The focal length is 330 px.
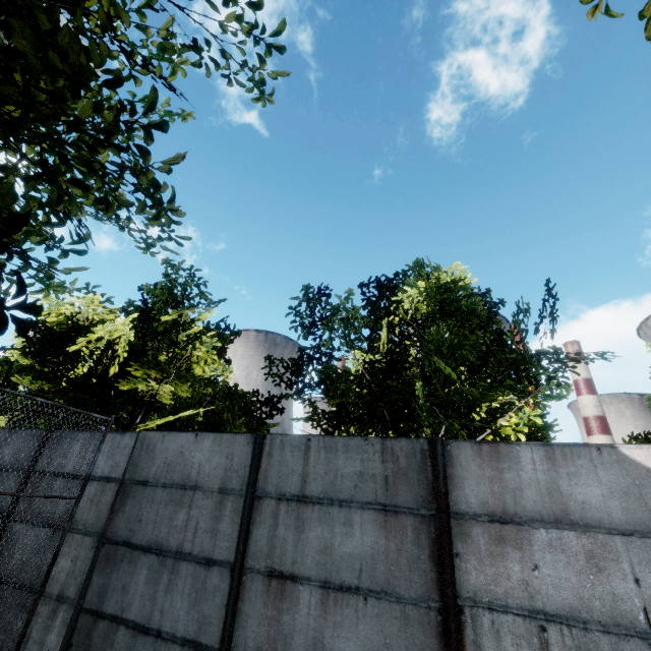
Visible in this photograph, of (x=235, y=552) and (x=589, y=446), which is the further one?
(x=235, y=552)

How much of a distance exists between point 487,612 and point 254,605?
2.98 metres

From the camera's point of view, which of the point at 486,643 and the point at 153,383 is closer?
the point at 486,643

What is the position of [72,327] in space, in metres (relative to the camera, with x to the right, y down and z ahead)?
(-6.49, 0.04, 8.36)

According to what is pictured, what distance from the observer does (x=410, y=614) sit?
153 inches

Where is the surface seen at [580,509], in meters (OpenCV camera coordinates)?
(3.03, 2.19, 3.88)

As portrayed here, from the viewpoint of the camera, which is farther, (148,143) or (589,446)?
(589,446)

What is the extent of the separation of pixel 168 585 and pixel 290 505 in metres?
2.28

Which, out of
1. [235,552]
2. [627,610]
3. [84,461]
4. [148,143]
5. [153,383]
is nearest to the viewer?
[148,143]

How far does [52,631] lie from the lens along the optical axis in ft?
17.5

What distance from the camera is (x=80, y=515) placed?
624 centimetres

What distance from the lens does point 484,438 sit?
7961mm

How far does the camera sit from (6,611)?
577 centimetres

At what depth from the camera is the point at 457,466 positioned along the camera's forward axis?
452 centimetres

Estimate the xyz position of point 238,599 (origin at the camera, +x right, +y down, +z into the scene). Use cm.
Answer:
(-122, 385, 457)

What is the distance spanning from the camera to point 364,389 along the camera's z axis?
984 cm

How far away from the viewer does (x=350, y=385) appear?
9.33 meters

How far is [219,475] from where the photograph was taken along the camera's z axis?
5531 mm

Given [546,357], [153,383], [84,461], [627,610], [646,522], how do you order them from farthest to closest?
[153,383]
[546,357]
[84,461]
[646,522]
[627,610]

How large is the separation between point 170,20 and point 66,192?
1.85 m

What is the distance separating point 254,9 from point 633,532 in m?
6.40

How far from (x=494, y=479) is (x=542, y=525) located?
2.14 ft

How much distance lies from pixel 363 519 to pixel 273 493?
1465 millimetres
